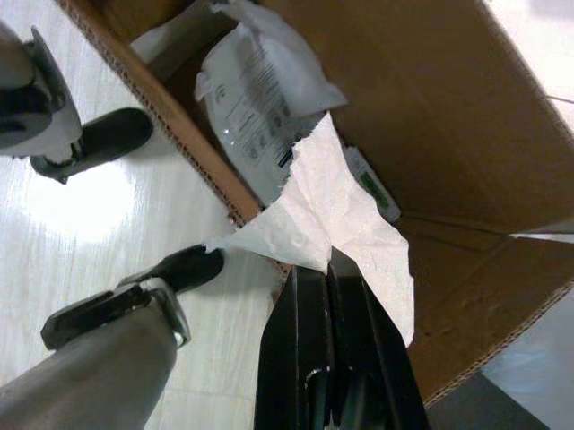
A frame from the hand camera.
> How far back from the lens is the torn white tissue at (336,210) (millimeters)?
125 millimeters.
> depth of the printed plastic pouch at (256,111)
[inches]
Around 17.7 inches.
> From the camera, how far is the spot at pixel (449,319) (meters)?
About 0.311 meters from the camera.
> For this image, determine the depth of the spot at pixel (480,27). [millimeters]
Somewhere near 242 millimeters.
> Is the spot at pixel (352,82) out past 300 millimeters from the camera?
Yes
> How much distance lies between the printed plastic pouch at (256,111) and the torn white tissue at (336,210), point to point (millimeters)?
About 352 millimeters, straight-line.
